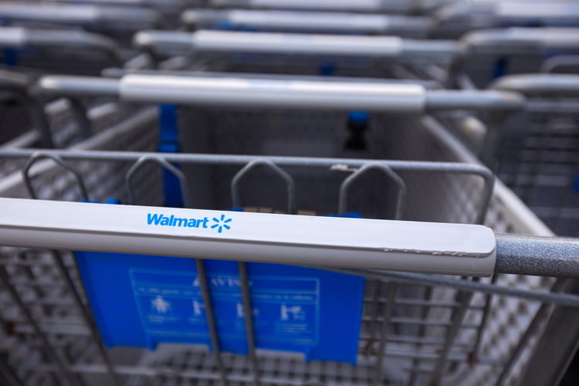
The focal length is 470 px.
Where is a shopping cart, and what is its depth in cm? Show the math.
Location: (301, 53)
Edge pixels: (134, 44), (452, 60)
Span in pixels = sqrt((452 - 134)^2 + (60 - 44)^2) = 318 px
Actual span: about 49.9 cm
Distance = focal length * actual span / span in pixels = 470 * 49.9 / 318 = 73.8 cm
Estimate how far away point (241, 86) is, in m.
0.528
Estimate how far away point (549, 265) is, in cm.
33.1
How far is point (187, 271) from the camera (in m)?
0.408
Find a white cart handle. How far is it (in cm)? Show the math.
Location: (281, 93)
Edge pixels: (38, 86), (524, 101)
Span in pixels = sqrt((524 - 38)^2 + (101 - 86)^2) = 486 px
Actual span: about 55.0 cm
Distance = focal length * actual span / span in pixels = 470 * 55.0 / 486 = 53.2 cm
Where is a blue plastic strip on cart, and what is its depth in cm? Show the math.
Location: (181, 306)
Edge pixels: (86, 290), (360, 318)
Span in pixels = sqrt((360 - 86)^2 + (318 - 290)^2) = 275 px
Actual span: about 24.7 cm
Distance = focal length * actual span / span in pixels = 470 * 24.7 / 275 = 42.2 cm
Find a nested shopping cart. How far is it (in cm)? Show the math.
Location: (308, 22)
Edge pixels: (181, 18), (431, 27)
Span in pixels = sqrt((431 - 181)^2 + (27 - 18)^2) = 250 px
Actual span: about 49.7 cm
Distance = focal length * actual span / span in pixels = 470 * 49.7 / 250 = 93.4 cm
